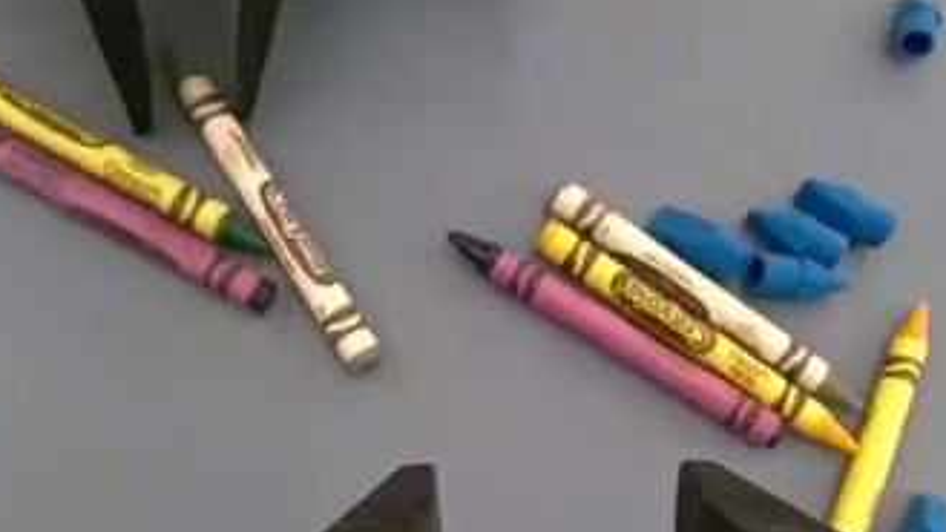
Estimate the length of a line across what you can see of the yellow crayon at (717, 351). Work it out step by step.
True size ~ 8.8 cm
Edge pixels: (540, 234), (852, 440)
Size in pixels = sqrt((852 - 540)**2 + (440 - 234)**2) = 374 px
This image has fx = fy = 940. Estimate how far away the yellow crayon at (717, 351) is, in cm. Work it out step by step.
Distance from the camera = focal length * true size / size in pixels = 940 * 8.8 / 374 = 22.1 cm
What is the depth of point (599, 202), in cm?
23.1
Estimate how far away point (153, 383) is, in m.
0.204
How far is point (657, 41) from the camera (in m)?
0.245
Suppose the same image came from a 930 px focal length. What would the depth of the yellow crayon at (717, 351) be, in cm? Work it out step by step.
Distance from the camera = focal length * true size / size in pixels = 930 * 8.8 / 374 = 21.9 cm
